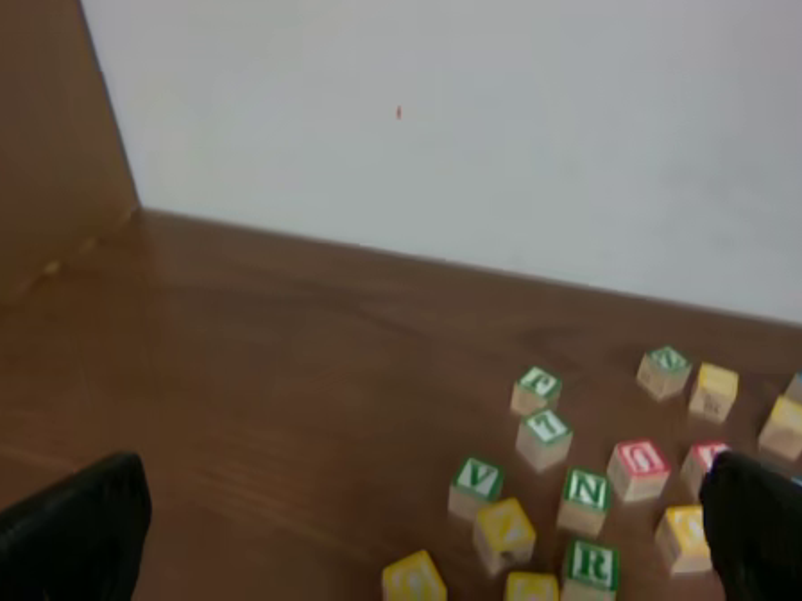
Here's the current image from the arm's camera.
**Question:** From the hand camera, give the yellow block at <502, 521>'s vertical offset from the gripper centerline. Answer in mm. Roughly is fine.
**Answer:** down 236 mm

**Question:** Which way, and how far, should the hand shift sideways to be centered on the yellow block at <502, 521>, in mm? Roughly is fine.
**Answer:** right 53 mm

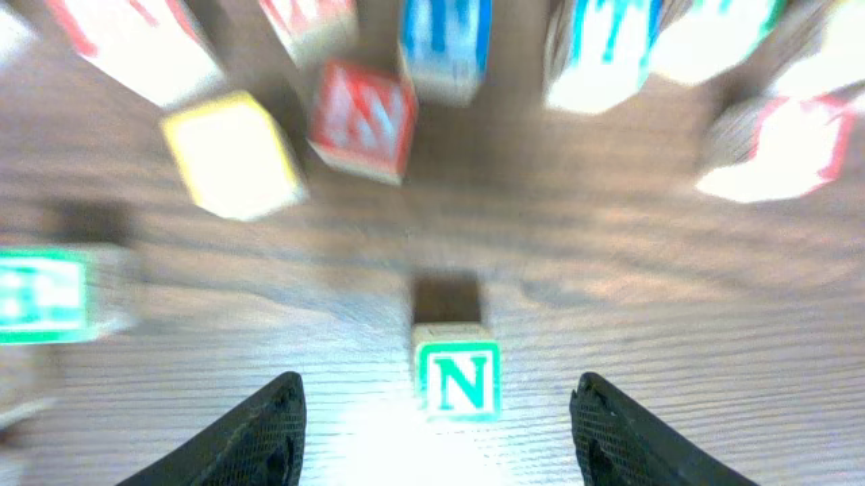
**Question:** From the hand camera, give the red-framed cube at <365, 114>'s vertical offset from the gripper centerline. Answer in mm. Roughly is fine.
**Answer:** up 46 mm

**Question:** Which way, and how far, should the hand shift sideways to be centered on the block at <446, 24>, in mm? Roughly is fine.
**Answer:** right 4 mm

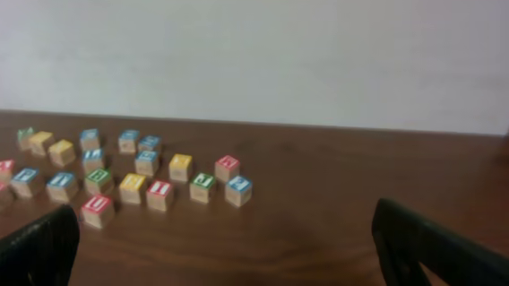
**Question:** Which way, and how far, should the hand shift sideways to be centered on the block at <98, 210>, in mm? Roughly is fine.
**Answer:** left 164 mm

